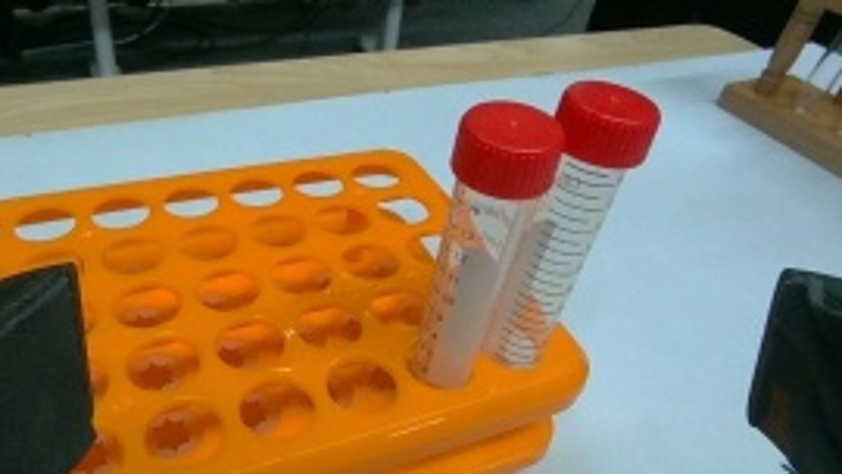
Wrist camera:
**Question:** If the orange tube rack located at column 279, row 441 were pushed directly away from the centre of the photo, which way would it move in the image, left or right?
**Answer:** left

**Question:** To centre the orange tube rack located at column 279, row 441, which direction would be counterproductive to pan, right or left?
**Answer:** right

